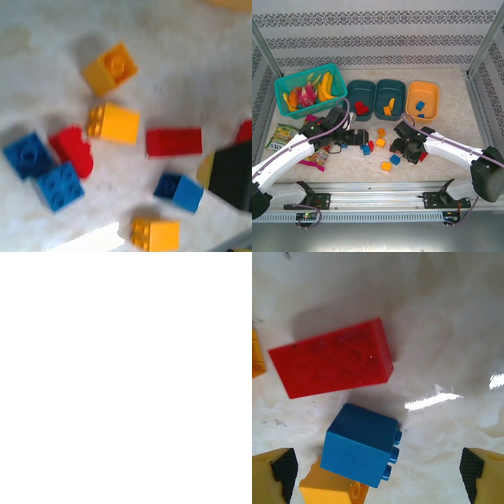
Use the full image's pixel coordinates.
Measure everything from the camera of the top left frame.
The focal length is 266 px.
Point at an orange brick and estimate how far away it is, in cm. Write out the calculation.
Pixel: (155, 235)
Opposite edges: (130, 236), (179, 236)
Apparent size = 179 − 130 = 49 px
True size ≈ 5.1 cm
Depth = focal length × true size / apparent size = 266 × 5.1 / 49 = 27.7 cm
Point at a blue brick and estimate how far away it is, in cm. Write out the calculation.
Pixel: (59, 186)
Opposite edges: (42, 197), (77, 176)
Apparent size = √((77 − 42)² + (197 − 176)²) = 41 px
True size ≈ 3.3 cm
Depth = focal length × true size / apparent size = 266 × 3.3 / 41 = 21.4 cm
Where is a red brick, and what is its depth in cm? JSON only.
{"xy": [174, 141], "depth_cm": 29.1}
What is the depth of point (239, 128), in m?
0.367
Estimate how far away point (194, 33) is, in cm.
33.1
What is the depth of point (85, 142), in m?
0.235
